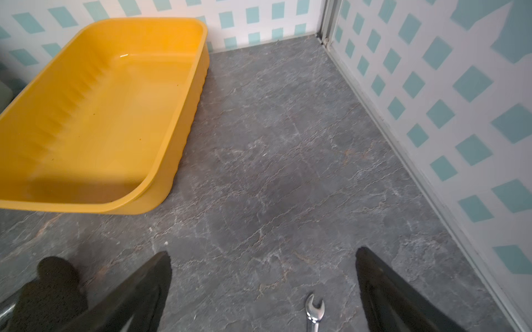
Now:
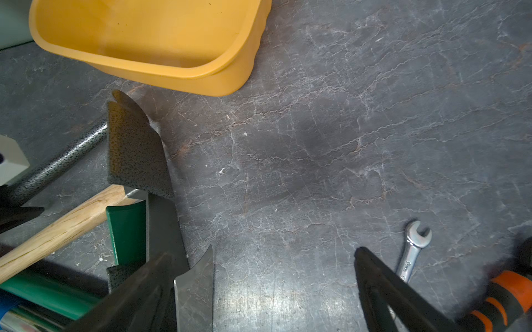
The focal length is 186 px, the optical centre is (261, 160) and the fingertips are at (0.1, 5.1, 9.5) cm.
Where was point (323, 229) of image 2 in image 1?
[239, 326]
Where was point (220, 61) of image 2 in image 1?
[138, 190]
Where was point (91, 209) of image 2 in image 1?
out of view
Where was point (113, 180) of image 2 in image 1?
out of view
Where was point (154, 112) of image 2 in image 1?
[75, 236]
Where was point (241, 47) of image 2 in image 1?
[154, 176]
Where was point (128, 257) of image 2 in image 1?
out of view
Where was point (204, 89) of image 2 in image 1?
[127, 211]
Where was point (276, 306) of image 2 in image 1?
out of view
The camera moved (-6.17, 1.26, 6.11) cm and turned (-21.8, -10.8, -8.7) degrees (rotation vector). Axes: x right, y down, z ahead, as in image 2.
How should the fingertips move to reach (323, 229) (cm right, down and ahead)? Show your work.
In image 1: (239, 326)
Lens distortion: small
With the camera's turn undone = (239, 326) rotated by (21.8, 10.8, 8.7) degrees = (260, 225)
Shift in x = 260 − 323 = -63 px
Pixels from centre = 260 − 261 = -1 px
Depth = (focal length × move right − pixels from centre × move ahead) ÷ shift = (186 × (-6.17) − (-1) × 6.11) ÷ (-63) = (-1147.62 − (-6.11)) ÷ (-63) = -1141.51 ÷ (-63) = 18.1 cm
Right of the camera ≈ 6.0 cm
Down from the camera ≈ 6.2 cm
From the fingertips = (right, down, depth) − fingertips = (6.0, 6.2, 18.1) − (0.1, 5.1, 9.5) = (5.9, 1.1, 8.6) cm
Is that point where the fingertips would close? no
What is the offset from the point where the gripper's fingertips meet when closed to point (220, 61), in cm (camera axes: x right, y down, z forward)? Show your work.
In image 1: (138, 190)
Lens distortion: small, but non-square pixels can throw off triangulation
Depth ≈ 15.1 cm
Right of the camera ≈ -3.3 cm
Down from the camera ≈ -7.5 cm
From the fingertips = (right, down, depth) − fingertips = (-3.3, -7.5, 15.1) − (0.1, 5.1, 9.5) = (-3.4, -12.6, 5.6) cm
Is that point where the fingertips would close? no
